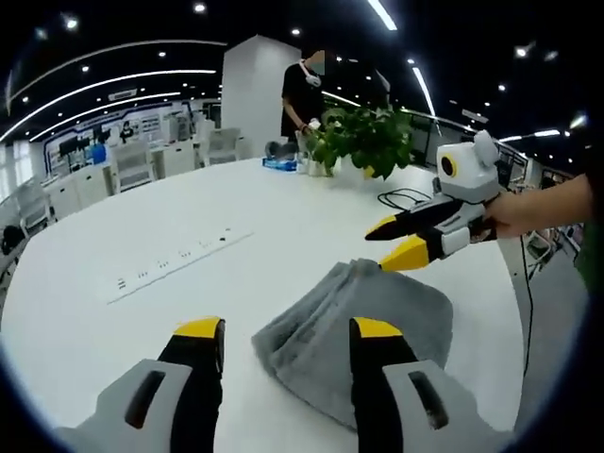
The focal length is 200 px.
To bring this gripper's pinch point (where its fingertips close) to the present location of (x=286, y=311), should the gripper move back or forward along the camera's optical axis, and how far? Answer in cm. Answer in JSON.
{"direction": "forward", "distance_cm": 8.9}

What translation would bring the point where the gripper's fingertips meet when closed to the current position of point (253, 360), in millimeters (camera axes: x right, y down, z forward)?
(-40, 80, 41)

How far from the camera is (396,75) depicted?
10.909 feet

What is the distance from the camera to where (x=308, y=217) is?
445 mm

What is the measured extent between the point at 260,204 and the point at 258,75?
123.39 inches

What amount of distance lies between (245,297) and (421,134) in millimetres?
6927

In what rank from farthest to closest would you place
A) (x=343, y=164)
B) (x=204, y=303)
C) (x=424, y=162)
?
1. (x=424, y=162)
2. (x=343, y=164)
3. (x=204, y=303)

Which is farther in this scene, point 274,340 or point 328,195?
point 328,195

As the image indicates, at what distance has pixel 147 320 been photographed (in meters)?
0.179

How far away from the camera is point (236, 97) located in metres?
2.875

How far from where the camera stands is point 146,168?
1.794 m

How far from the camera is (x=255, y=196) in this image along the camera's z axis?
0.536 m

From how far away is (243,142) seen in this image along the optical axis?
2621mm

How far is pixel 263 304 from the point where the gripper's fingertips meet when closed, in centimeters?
12.1

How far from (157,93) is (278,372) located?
21.598ft

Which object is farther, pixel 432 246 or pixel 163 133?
pixel 163 133

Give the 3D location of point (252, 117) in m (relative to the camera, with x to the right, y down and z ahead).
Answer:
(-0.697, -1.789, 2.800)

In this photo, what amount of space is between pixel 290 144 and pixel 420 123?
639.8 cm

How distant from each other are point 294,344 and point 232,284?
12.8cm

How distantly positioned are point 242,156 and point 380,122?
8.189ft

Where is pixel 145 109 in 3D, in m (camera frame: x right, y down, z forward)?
(-4.221, -3.381, 3.641)

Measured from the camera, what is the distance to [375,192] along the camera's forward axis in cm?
65.0

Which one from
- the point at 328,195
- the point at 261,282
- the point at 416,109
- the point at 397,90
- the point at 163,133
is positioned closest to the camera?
the point at 261,282

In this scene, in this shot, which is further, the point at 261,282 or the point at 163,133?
the point at 163,133

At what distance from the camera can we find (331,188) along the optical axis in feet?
2.131

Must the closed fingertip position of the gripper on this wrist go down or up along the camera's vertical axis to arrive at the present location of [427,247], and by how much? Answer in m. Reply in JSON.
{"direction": "up", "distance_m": 0.033}

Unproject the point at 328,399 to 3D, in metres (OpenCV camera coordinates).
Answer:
(0.027, 0.142, 0.120)
